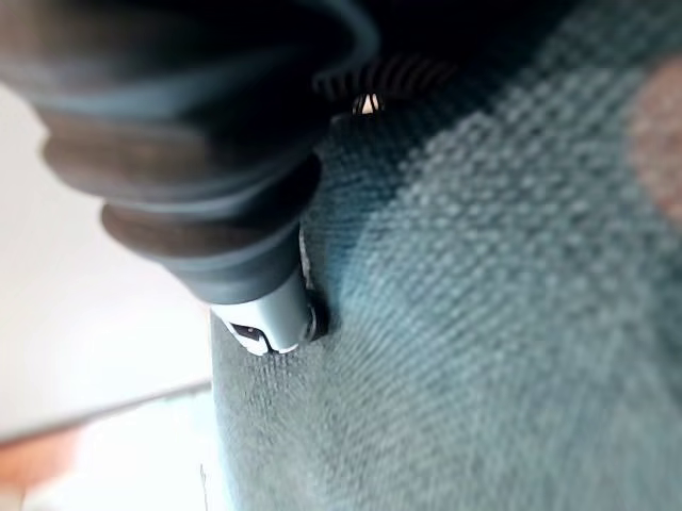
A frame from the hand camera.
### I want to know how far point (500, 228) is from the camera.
65 mm.

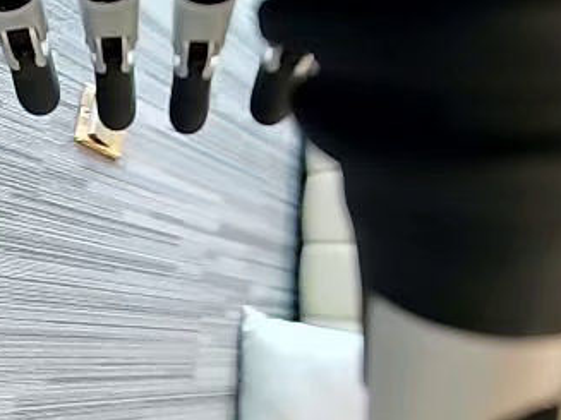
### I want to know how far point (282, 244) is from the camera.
1346 mm.

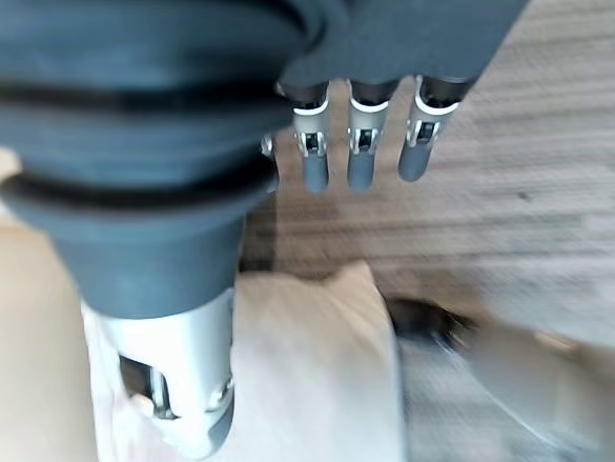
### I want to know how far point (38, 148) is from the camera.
47 mm.

